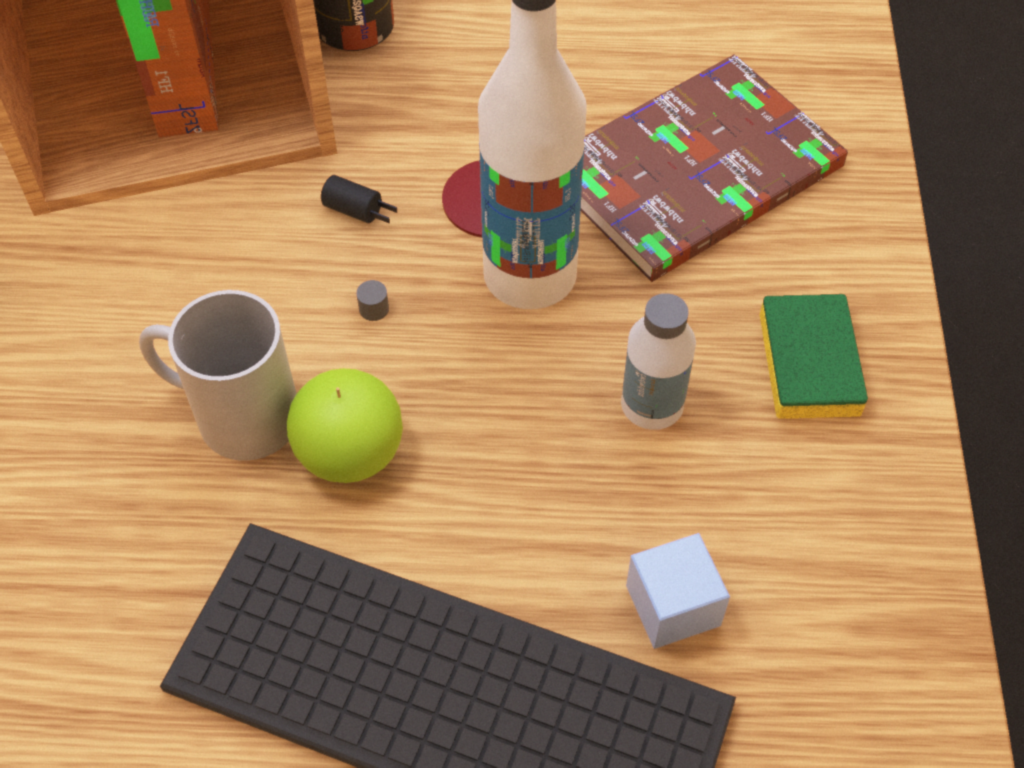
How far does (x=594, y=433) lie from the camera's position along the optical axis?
1.015 m

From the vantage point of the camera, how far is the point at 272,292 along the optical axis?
108.9 centimetres

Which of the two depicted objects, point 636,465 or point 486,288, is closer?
point 636,465

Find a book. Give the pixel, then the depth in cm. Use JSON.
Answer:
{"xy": [700, 165], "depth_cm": 113.9}

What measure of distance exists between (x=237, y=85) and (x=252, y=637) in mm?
529

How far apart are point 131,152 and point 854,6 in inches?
26.69

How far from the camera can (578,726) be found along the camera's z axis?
0.872 meters

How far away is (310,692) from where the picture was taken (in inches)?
34.87

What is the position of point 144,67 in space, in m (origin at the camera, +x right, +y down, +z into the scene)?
(-0.299, -0.257, 1.098)

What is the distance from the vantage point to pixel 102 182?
1.137m

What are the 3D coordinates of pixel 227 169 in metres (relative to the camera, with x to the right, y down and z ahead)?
(-0.243, -0.183, 1.152)

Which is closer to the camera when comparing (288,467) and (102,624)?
(102,624)

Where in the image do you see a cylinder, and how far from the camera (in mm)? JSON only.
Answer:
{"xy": [372, 300], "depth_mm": 1057}

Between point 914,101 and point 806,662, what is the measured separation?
177.8 cm

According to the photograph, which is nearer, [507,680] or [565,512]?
[507,680]

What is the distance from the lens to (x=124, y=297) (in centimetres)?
108.7

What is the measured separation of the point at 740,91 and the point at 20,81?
0.618 metres

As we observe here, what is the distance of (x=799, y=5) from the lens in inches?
50.21

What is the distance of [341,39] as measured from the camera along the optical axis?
122.7 centimetres
